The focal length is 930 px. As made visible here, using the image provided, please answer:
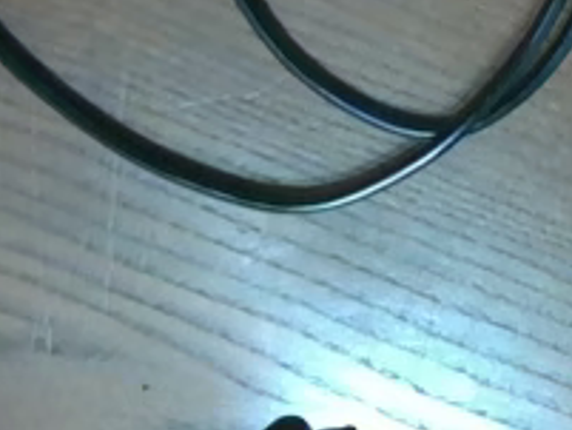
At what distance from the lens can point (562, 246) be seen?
0.226 metres

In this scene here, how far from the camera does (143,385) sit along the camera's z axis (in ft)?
0.855

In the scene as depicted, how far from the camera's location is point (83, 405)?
0.266 meters

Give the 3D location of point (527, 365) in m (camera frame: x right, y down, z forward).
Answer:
(0.062, 0.040, 0.236)

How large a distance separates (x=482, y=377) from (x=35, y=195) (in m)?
0.121

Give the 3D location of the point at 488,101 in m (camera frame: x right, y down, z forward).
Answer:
(0.048, -0.027, 0.218)

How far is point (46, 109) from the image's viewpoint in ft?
0.808

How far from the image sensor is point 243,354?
0.252m

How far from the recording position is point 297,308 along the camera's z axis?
24.6cm

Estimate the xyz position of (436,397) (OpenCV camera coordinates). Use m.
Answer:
(0.040, 0.048, 0.244)

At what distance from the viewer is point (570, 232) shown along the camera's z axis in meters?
0.225

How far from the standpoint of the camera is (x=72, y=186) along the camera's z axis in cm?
25.0

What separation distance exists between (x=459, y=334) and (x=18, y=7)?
0.437 feet

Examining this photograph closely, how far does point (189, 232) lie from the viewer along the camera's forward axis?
24.7 centimetres

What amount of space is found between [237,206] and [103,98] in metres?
0.041

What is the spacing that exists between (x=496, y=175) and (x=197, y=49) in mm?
78
